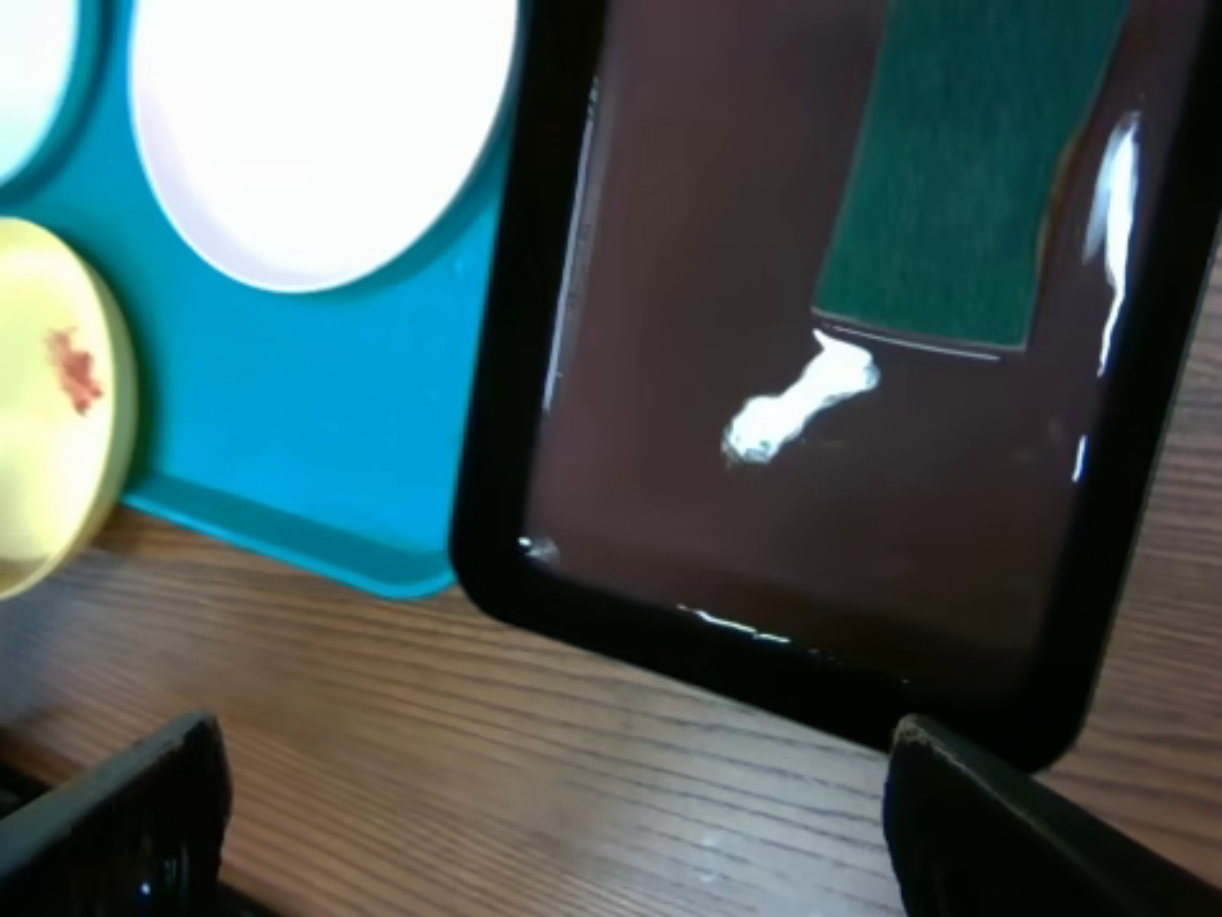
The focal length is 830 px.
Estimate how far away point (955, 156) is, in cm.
21.5
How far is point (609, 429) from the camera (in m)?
0.29
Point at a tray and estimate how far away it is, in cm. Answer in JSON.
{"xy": [301, 385], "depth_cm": 34.9}
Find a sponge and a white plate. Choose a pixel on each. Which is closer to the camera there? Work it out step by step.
Sponge: at (994, 64), depth ≈ 20.9 cm
White plate: at (314, 103), depth ≈ 33.1 cm
Compare the depths: 20.9 < 33.1
Closer to the camera: sponge
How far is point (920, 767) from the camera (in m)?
0.09
